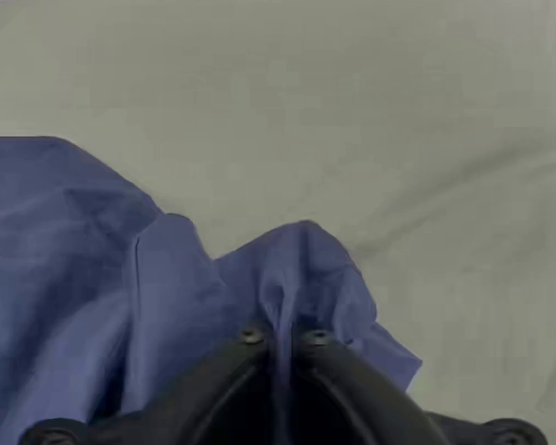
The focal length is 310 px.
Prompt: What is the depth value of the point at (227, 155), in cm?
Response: roughly 16.9 cm

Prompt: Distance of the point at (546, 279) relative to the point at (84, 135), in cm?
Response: roughly 29.5 cm

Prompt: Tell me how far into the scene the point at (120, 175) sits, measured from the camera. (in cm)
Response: roughly 19.1 cm

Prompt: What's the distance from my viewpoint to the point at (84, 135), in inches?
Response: roughly 7.4 in

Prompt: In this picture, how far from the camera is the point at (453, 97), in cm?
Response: roughly 17.8 cm

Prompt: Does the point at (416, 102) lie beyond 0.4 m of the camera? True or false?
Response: false

